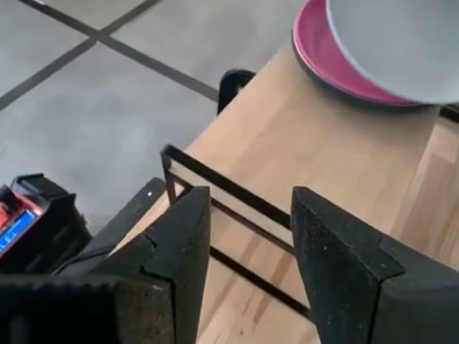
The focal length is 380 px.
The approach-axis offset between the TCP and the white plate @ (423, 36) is 0.31 meters.
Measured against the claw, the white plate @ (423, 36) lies right.
